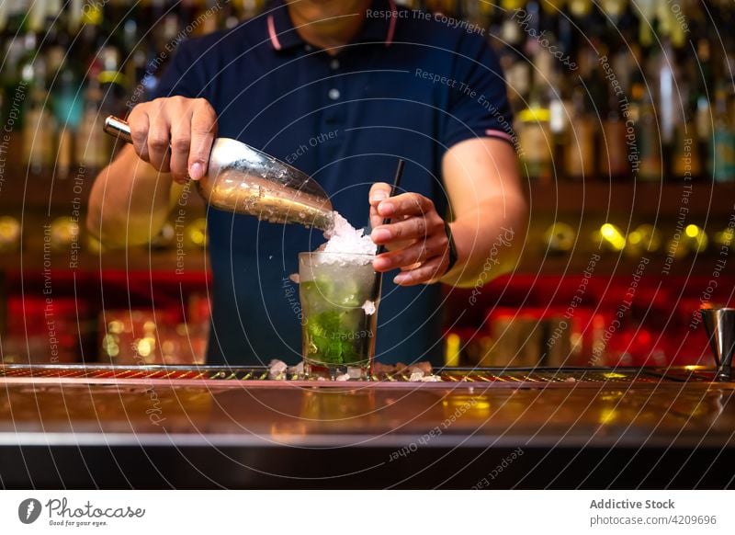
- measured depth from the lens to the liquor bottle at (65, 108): 2.44 m
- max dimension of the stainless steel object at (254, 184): 0.26 m
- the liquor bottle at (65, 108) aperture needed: 0.06 m
